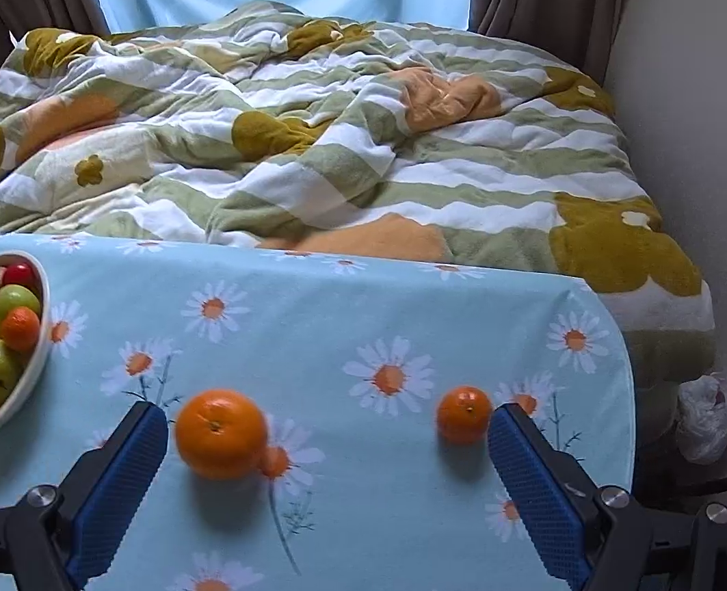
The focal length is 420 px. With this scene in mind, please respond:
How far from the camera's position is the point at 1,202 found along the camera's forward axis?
0.603m

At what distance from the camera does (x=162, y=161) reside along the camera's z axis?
672 mm

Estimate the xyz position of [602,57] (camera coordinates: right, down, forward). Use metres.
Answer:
(0.734, -0.700, 0.959)

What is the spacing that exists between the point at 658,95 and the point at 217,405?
1.083m

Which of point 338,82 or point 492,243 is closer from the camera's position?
point 492,243

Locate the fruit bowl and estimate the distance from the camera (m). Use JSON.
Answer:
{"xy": [40, 368], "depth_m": 0.263}

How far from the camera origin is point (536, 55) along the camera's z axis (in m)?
0.929

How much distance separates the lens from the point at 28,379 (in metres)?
0.241

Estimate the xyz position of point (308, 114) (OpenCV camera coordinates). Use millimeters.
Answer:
(-103, -355, 768)

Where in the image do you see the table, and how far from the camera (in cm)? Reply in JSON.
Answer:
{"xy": [392, 546], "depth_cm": 22.8}

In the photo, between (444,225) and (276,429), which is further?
(444,225)

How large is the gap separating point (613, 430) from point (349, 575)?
20.2 cm

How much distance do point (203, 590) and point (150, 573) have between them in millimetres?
39

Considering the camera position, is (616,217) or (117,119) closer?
(616,217)

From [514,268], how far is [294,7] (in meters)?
1.217

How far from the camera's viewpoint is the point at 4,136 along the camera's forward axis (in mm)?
621

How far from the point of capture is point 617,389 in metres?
0.266

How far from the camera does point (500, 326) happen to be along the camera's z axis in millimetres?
312

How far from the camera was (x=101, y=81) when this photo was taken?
68.7 cm
